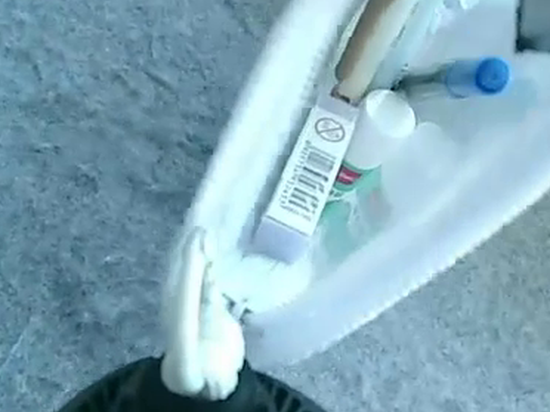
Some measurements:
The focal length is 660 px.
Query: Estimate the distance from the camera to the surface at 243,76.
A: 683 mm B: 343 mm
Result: B
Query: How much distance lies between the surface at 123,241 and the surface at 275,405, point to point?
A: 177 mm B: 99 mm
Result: A
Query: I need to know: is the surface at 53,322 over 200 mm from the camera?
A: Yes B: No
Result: A
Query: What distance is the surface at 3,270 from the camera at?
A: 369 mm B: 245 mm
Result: B
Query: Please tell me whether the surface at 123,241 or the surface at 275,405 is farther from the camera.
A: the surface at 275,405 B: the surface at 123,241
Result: B
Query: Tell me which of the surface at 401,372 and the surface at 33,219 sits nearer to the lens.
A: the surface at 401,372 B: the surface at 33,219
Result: B
